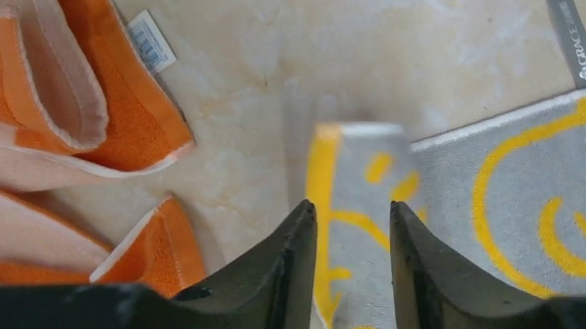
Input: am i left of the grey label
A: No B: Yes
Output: B
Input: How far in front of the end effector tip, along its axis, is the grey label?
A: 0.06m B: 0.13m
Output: B
